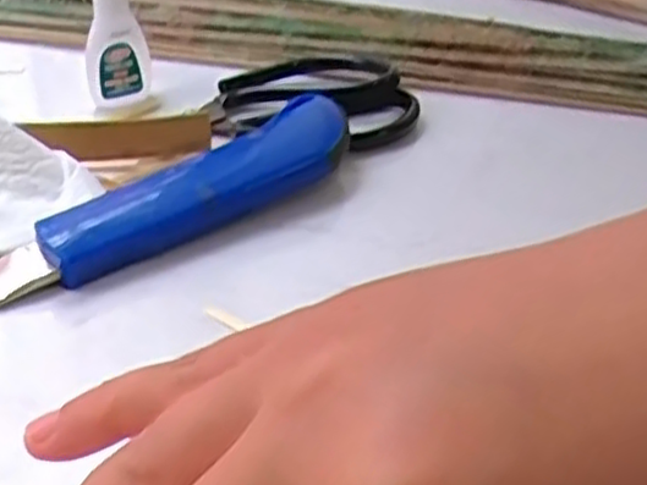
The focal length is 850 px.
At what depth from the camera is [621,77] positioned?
41.2 centimetres

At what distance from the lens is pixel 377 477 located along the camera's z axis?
0.125 metres

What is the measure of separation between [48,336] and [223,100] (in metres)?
0.167

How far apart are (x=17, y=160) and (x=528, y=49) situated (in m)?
0.249

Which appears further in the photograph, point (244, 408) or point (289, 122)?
point (289, 122)

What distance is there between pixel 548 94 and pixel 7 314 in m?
0.275

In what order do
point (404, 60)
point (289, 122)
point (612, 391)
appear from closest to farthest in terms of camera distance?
point (612, 391) → point (289, 122) → point (404, 60)

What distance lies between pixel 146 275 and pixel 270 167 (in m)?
0.065

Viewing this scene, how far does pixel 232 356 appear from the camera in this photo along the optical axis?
176 mm

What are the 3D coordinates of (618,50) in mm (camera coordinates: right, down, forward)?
(143, -94, 419)

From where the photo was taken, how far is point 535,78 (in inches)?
16.72

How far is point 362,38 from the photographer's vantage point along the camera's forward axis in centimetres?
44.3

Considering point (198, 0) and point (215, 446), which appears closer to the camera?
point (215, 446)

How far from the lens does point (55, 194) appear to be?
0.321 m

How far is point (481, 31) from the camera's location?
17.17 inches

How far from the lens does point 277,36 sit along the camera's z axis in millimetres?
448

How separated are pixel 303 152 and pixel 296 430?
200 millimetres

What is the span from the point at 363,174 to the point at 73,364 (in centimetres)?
14.8

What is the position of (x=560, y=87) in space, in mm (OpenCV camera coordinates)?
(116, -76, 420)

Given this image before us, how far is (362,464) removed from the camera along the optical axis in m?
0.128

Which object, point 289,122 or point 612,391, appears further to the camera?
point 289,122

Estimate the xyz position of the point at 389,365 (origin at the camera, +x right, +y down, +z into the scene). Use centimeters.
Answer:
(1.1, 2.0, 14.2)

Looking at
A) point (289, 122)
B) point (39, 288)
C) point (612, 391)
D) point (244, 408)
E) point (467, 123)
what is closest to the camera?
point (612, 391)
